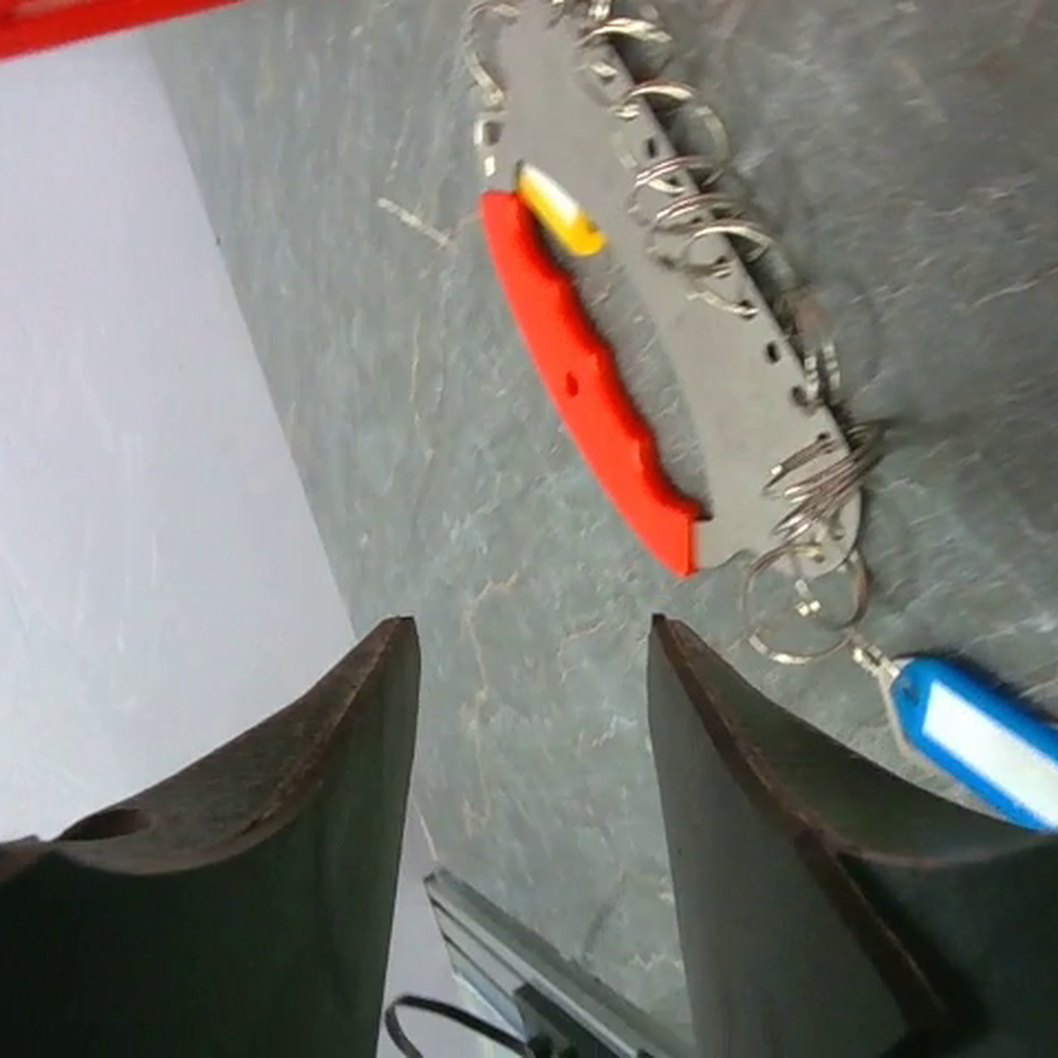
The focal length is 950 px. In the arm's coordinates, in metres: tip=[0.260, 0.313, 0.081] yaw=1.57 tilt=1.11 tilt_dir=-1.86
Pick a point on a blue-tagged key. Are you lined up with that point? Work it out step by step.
Blue-tagged key: at (1039, 772)
Spot straight below the gripper: (876, 518)
Offset right in the picture ≈ 0.046 m
Offset up in the picture ≈ -0.023 m
Picture right, in the arm's axes = (cos(yaw), sin(yaw)) = (cos(1.57), sin(1.57)) = (0.001, 1.000)
Picture up, in the arm's axes = (-sin(yaw), cos(yaw)) = (-1.000, 0.001)
Move = offset right · picture right + offset up · picture up = 0.046 · (0.001, 1.000) + (-0.023) · (-1.000, 0.001) = (0.023, 0.046) m
Goal = tip + move = (0.260, 0.313) + (0.023, 0.046) = (0.283, 0.359) m
Distance to move = √(0.023² + 0.046²) = 0.051 m
Lined up (within 0.02 m)? 0.051 ≥ 0.02, so no
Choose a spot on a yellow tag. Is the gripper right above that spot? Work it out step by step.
Yellow tag: at (552, 203)
Spot straight below the gripper: (876, 518)
Offset right in the picture ≈ -0.114 m
Offset up in the picture ≈ 0.029 m
Picture right, in the arm's axes = (cos(yaw), sin(yaw)) = (cos(1.57), sin(1.57)) = (0.001, 1.000)
Picture up, in the arm's axes = (-sin(yaw), cos(yaw)) = (-1.000, 0.001)
Move = offset right · picture right + offset up · picture up = -0.114 · (0.001, 1.000) + 0.029 · (-1.000, 0.001) = (-0.029, -0.114) m
Goal = tip + move = (0.260, 0.313) + (-0.029, -0.114) = (0.231, 0.199) m
Distance to move = √((-0.029)² + (-0.114)²) = 0.118 m
Lined up (within 0.02 m)? 0.118 ≥ 0.02, so no
